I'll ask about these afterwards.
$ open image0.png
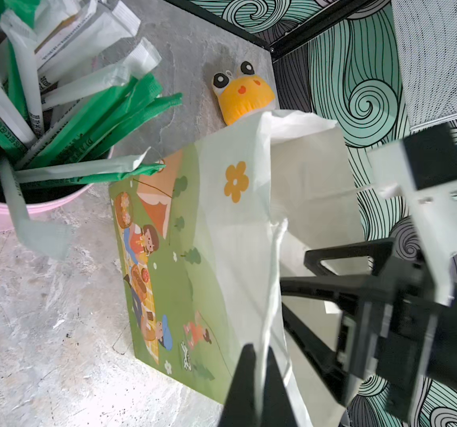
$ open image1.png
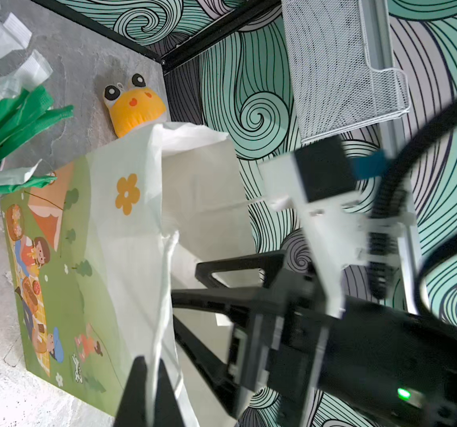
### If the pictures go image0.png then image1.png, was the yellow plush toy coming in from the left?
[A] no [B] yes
A

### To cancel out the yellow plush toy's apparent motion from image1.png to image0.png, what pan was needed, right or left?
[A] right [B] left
A

